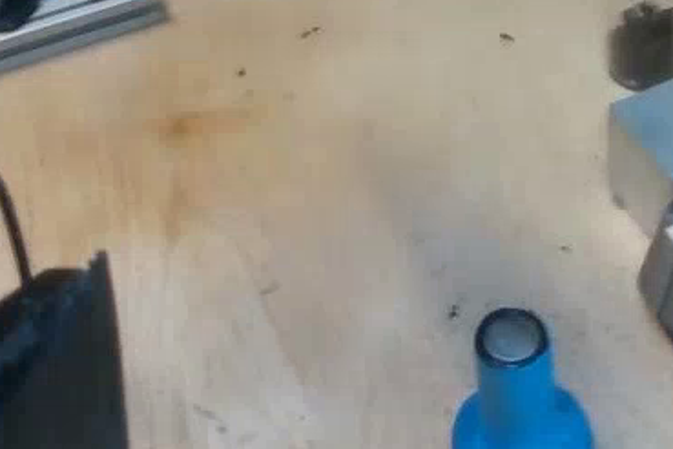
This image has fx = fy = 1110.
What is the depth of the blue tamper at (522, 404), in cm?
39.5
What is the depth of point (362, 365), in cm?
43.6
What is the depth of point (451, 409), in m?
0.417
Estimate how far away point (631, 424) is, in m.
0.406
